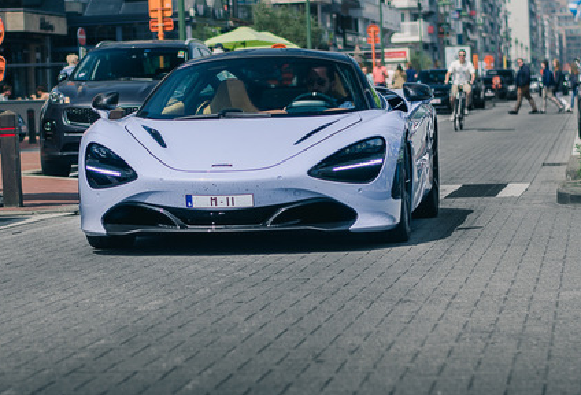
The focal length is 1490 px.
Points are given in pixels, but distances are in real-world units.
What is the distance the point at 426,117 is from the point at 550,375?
22.6ft

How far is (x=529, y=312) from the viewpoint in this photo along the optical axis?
7219mm

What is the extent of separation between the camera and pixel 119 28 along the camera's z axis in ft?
167

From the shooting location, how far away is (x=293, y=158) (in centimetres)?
948

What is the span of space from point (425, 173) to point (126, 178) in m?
3.11

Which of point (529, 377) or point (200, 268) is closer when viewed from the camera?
point (529, 377)

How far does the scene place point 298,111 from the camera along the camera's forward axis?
10.5 metres

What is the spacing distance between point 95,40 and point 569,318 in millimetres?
46142

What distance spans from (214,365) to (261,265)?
3.29 metres

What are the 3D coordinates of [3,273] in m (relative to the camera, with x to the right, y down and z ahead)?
(-1.80, 0.48, 9.28)

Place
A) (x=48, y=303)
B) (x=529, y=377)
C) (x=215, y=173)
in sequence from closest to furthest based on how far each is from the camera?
(x=529, y=377) < (x=48, y=303) < (x=215, y=173)

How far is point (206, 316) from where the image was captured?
719 cm

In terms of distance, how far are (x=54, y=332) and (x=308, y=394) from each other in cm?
188

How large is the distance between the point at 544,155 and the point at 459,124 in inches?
446

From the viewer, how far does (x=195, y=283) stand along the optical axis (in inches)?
331

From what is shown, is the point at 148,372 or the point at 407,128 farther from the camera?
the point at 407,128

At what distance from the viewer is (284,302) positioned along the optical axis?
7.58 metres

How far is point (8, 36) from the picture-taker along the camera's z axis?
4692cm

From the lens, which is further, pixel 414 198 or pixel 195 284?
pixel 414 198

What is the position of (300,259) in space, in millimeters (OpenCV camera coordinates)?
(65, 395, 9446)

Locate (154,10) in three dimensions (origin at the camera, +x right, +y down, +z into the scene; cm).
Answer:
(-264, -363, 2874)

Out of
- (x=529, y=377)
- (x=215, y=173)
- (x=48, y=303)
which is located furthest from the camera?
(x=215, y=173)

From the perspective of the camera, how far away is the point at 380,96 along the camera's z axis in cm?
1124
